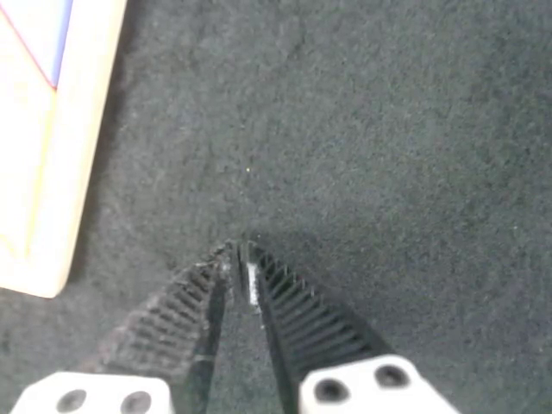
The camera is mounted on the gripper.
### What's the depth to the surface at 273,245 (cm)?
I'd say 12.4 cm.

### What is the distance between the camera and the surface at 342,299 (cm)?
Its depth is about 12.9 cm.

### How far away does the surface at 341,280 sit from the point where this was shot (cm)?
12.8 cm or so.

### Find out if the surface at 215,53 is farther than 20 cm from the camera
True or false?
False.

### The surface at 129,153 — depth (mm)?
It's roughly 116 mm from the lens.

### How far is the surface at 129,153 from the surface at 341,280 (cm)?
It's about 7.7 cm.

